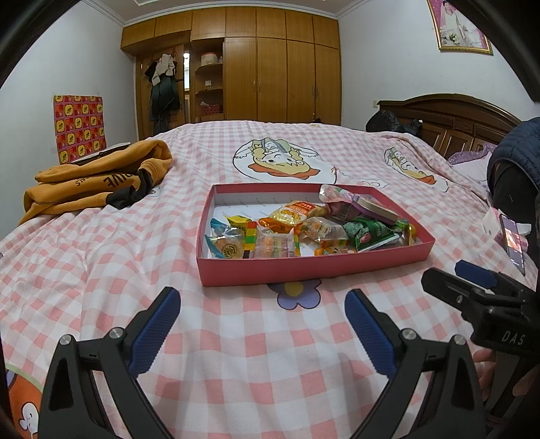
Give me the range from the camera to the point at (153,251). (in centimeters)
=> That's 21.5 cm.
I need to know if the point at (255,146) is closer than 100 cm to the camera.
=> Yes.
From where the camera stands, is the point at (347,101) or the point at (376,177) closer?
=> The closer one is the point at (376,177).
